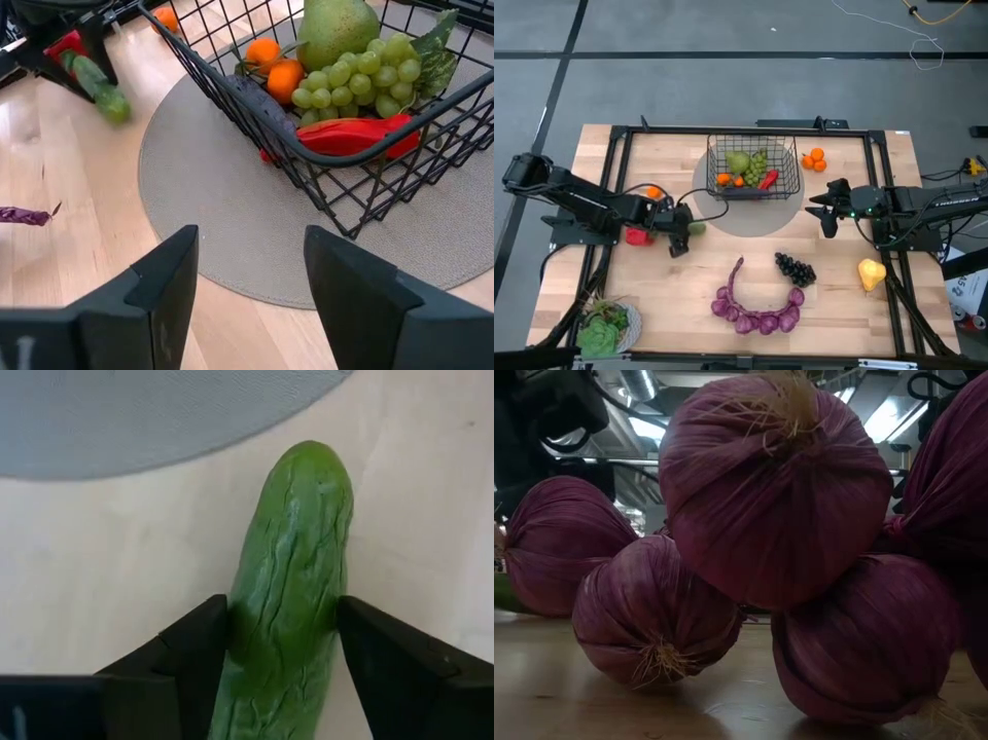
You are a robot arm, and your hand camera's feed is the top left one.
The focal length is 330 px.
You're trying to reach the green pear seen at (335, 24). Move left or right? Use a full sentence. The side of the gripper that the green pear seen at (335, 24) is on is the right.
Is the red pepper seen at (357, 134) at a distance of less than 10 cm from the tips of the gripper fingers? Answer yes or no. No
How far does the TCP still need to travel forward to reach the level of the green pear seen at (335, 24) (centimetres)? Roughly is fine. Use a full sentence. In the pointing direction, the distance still to close between the jaws and the green pear seen at (335, 24) is 24 cm.
